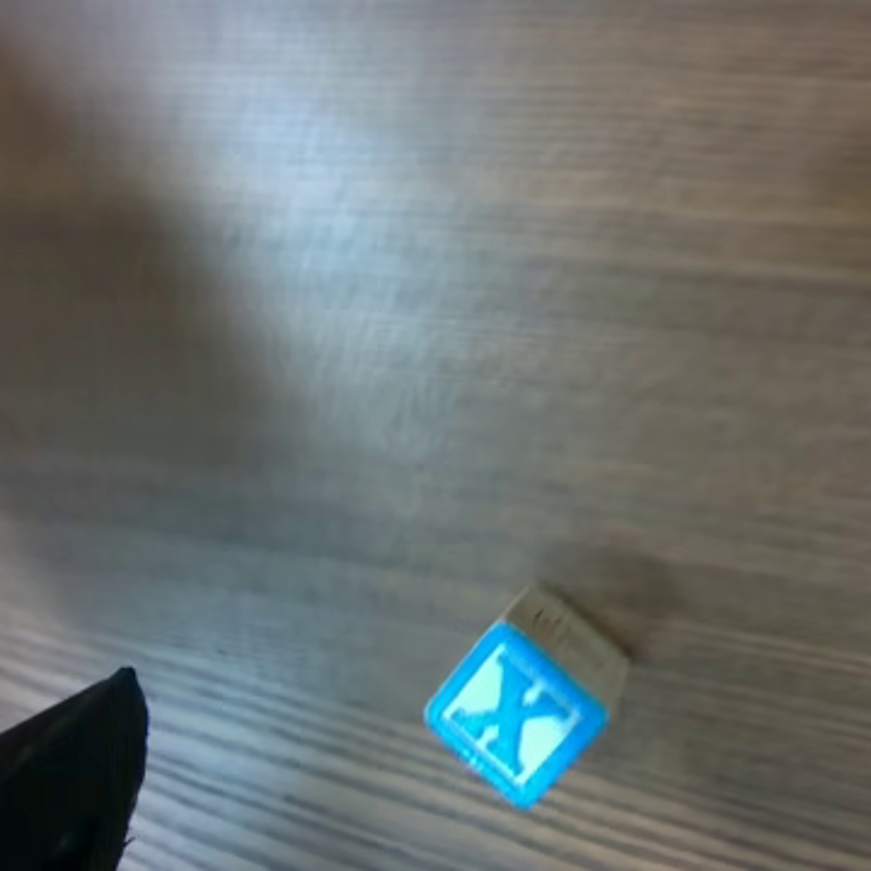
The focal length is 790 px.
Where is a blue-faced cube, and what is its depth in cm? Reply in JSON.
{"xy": [518, 712], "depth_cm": 15.8}
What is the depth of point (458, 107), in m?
0.18
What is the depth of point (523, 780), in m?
0.16
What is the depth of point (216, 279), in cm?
20.2
